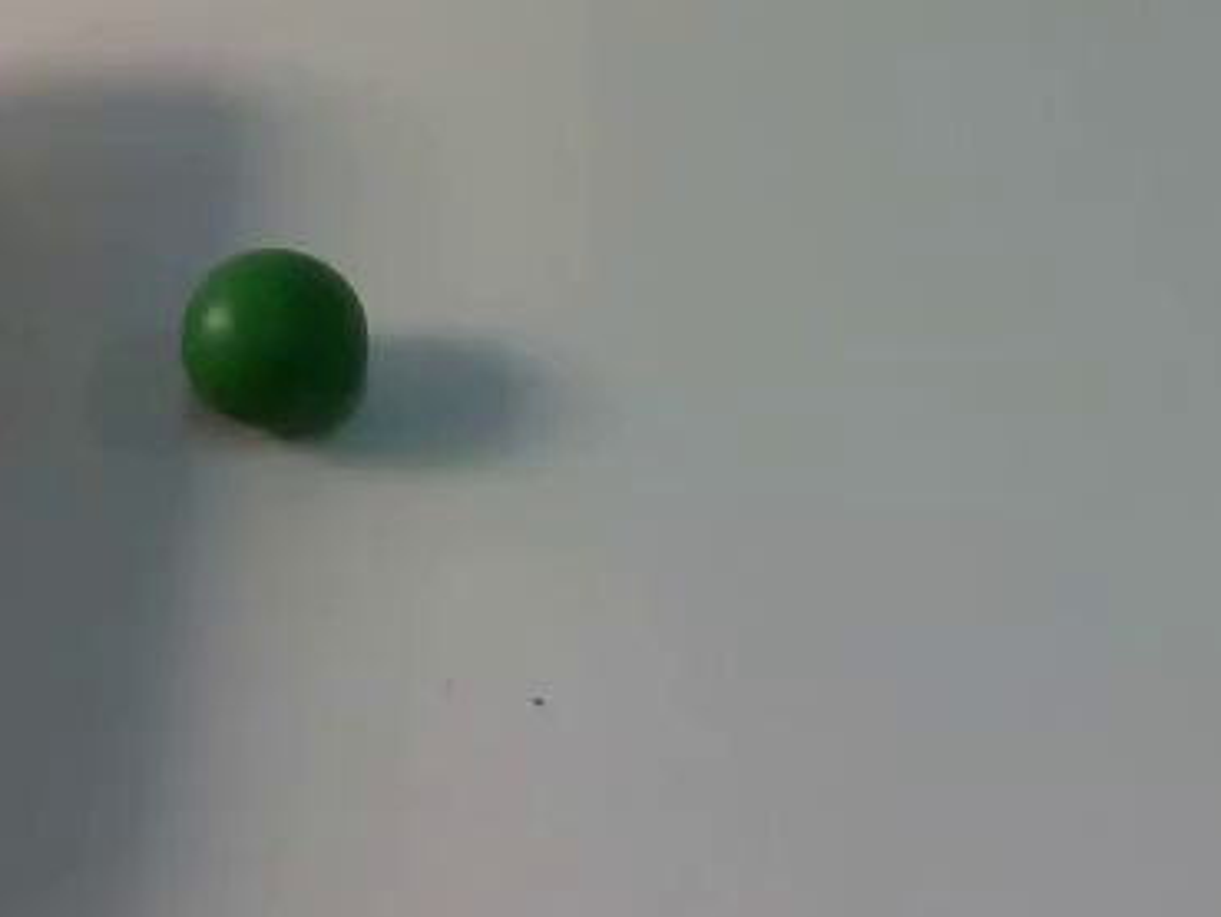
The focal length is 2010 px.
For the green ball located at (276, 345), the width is 4.2 centimetres.
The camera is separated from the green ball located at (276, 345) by 46.2 centimetres.
